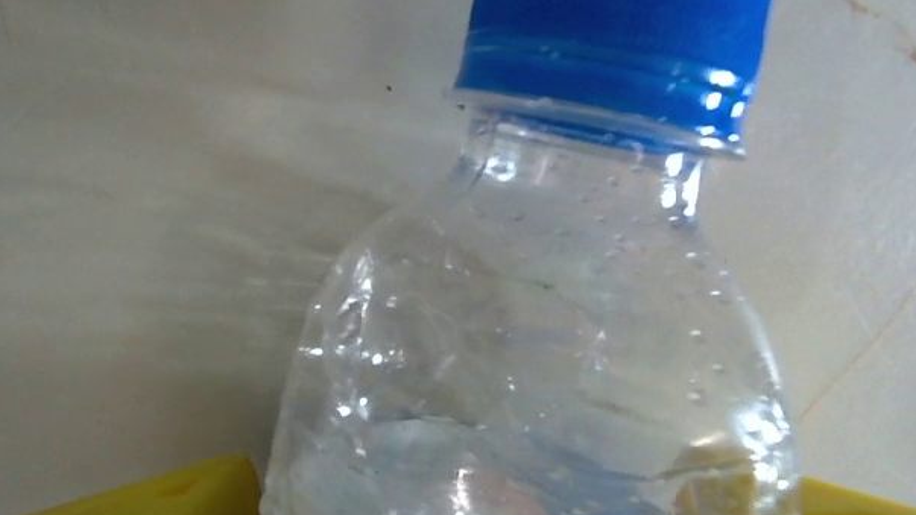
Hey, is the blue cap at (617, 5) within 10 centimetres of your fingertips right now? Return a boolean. True
